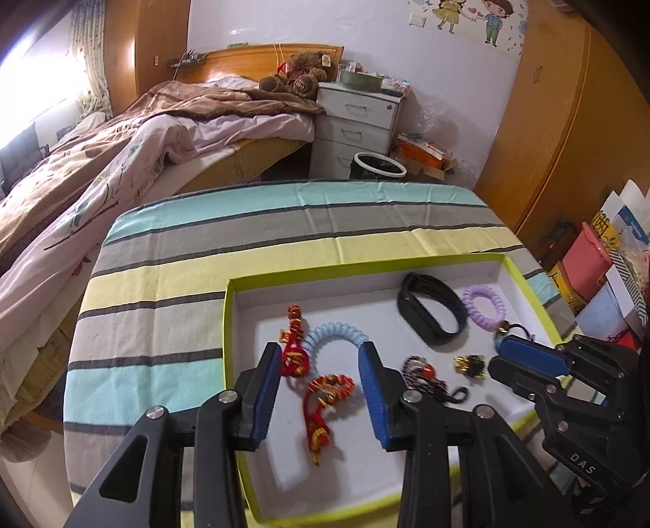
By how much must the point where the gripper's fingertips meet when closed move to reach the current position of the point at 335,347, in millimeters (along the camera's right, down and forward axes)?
(9, 9, 38)

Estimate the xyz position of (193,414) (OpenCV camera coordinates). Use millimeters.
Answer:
(-45, 46, 70)

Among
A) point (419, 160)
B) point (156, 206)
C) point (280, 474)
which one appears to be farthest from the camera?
point (419, 160)

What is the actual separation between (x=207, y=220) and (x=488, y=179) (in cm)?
149.4

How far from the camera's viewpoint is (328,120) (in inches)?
40.33

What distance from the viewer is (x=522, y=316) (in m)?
0.202

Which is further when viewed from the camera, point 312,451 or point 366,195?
point 366,195

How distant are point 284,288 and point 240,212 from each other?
0.428 feet

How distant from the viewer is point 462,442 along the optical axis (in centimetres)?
6.1

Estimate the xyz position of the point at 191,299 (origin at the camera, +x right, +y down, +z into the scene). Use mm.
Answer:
(-104, 13, 181)

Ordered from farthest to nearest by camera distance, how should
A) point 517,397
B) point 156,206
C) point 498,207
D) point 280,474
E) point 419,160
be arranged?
1. point 419,160
2. point 498,207
3. point 156,206
4. point 517,397
5. point 280,474

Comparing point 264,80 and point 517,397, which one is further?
point 264,80

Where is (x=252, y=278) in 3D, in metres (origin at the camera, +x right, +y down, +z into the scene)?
(-0.047, -0.004, 0.164)

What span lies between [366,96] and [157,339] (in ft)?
3.900

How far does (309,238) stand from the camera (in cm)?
24.2

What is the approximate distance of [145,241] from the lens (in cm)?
21.5

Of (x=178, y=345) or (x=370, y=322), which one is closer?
(x=178, y=345)

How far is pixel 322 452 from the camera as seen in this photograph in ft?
0.400

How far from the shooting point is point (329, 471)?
11.5 centimetres

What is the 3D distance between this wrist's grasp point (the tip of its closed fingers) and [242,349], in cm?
6.1

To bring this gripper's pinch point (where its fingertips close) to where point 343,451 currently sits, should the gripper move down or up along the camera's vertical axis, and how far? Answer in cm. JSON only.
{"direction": "down", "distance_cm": 6.4}

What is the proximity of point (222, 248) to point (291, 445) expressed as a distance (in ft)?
0.584

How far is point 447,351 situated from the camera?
0.572 ft

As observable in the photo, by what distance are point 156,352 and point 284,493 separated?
127 millimetres

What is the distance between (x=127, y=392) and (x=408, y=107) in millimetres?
1651

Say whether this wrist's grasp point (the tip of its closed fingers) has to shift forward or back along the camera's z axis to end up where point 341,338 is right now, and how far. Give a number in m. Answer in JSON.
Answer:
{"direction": "forward", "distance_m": 0.042}

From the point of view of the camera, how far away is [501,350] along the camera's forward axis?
0.143 metres
